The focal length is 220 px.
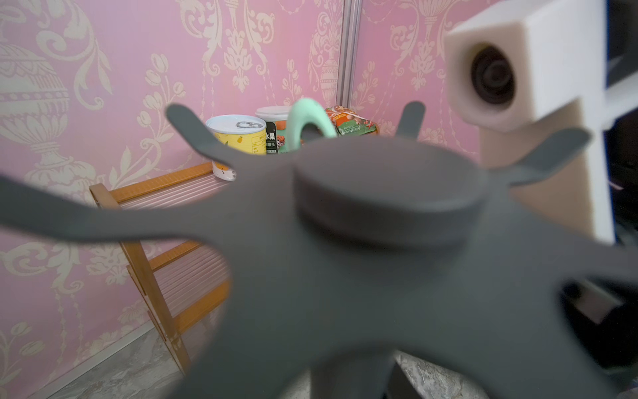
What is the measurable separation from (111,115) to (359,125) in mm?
411

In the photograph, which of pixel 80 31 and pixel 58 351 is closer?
pixel 80 31

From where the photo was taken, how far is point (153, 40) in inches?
12.51

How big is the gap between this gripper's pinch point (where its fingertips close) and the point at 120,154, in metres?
0.392

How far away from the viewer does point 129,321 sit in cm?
42.4

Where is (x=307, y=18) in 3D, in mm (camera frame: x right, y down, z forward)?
(-20, -370, 497)

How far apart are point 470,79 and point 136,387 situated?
20.96 inches

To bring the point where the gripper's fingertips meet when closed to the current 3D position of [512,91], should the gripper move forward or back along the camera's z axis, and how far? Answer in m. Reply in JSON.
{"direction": "back", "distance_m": 0.029}

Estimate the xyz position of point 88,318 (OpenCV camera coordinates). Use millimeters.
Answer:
(-381, 192, 373)

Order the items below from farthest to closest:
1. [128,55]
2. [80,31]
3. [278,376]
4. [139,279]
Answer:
[128,55]
[80,31]
[139,279]
[278,376]

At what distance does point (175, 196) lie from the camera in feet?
0.872

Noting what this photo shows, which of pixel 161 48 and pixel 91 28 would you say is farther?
pixel 161 48

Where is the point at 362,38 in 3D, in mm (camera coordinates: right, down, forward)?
(121, -388, 589)

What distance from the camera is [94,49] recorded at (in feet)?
0.921

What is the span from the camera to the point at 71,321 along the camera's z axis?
1.167 ft

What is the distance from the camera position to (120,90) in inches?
12.18

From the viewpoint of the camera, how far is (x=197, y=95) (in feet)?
1.258

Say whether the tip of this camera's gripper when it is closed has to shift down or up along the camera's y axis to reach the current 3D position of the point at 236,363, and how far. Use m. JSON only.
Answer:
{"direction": "up", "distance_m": 0.026}

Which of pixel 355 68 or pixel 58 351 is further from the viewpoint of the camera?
pixel 355 68

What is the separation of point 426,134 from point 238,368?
62.5 centimetres

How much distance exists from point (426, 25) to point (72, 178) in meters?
0.687

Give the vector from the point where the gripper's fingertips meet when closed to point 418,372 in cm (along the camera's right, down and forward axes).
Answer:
(17.1, 22.7, 27.9)

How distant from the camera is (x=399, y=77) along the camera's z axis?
0.560 meters

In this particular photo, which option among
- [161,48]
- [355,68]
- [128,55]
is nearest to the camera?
[128,55]

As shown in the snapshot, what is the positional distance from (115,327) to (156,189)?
0.320 metres

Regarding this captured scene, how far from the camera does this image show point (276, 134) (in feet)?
1.066

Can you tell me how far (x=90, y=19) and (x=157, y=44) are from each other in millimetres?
69
